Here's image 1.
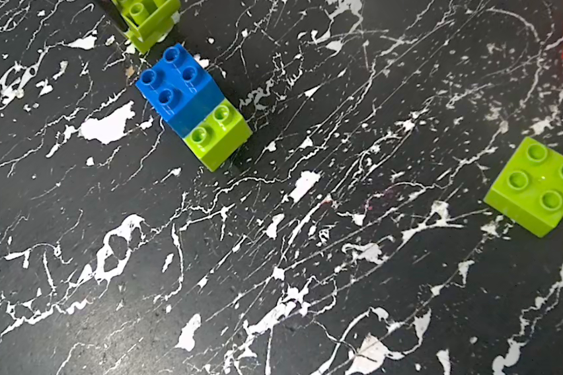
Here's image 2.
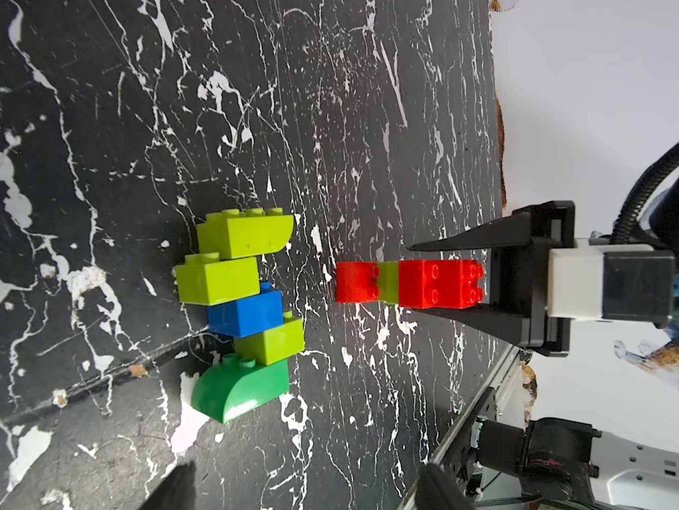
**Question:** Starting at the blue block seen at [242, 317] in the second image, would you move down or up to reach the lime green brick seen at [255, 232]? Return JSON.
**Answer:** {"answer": "up"}

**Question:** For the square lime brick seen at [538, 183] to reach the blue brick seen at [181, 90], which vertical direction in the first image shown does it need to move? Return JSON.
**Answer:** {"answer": "up"}

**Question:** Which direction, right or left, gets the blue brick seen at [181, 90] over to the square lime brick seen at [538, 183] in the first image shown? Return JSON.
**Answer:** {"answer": "right"}

